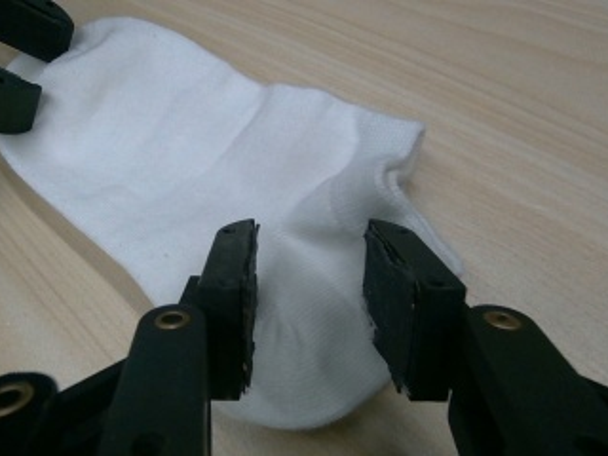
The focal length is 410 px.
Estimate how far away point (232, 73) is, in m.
0.151
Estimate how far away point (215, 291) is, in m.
0.069
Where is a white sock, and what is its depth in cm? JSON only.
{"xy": [173, 149], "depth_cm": 13.5}
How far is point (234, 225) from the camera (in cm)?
8.9
